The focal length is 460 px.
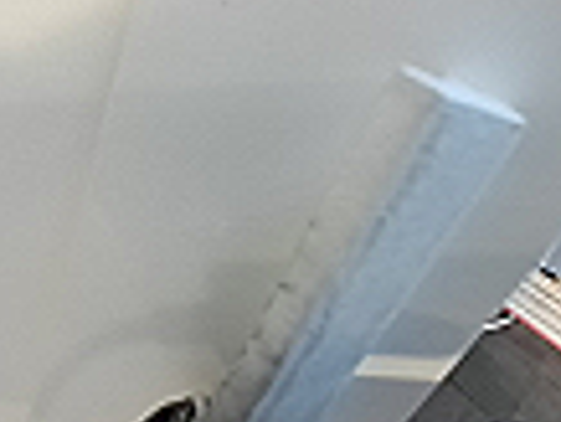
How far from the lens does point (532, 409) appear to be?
6.276 feet

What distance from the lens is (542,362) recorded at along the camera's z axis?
7.465ft

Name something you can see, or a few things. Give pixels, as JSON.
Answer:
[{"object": "white handle", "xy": [373, 265]}]

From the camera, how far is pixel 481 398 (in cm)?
184.2

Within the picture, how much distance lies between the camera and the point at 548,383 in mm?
2131
